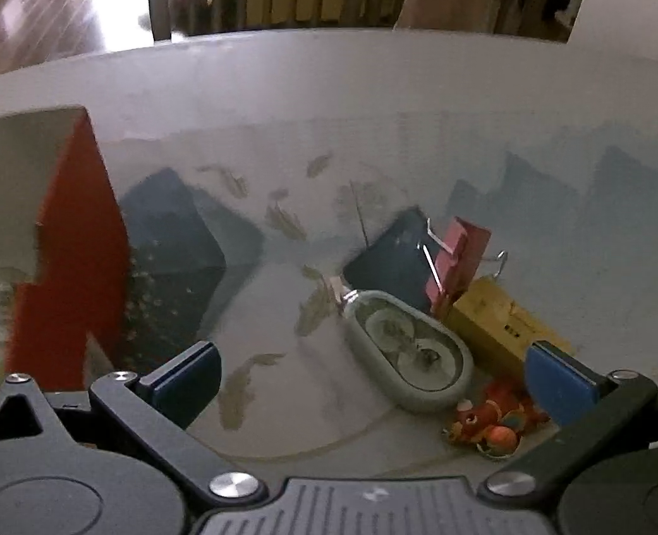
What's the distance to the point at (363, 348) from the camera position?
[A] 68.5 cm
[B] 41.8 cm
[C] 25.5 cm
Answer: [C] 25.5 cm
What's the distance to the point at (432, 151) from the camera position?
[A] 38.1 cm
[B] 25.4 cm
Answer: [A] 38.1 cm
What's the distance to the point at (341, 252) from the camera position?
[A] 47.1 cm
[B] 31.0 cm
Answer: [B] 31.0 cm
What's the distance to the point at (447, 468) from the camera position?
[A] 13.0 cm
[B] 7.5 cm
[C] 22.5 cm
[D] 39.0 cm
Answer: [C] 22.5 cm
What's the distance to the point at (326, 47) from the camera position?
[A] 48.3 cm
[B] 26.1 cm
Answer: [A] 48.3 cm
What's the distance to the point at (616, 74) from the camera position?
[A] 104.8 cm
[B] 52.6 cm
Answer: [B] 52.6 cm
